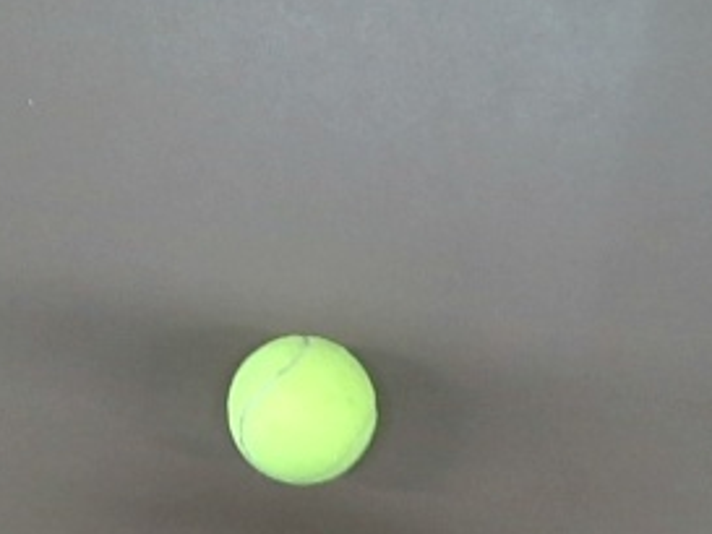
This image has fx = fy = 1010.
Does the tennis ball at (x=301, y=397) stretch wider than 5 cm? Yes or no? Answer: Yes
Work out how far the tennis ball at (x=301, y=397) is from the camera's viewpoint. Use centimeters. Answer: 42.9 cm, roughly.
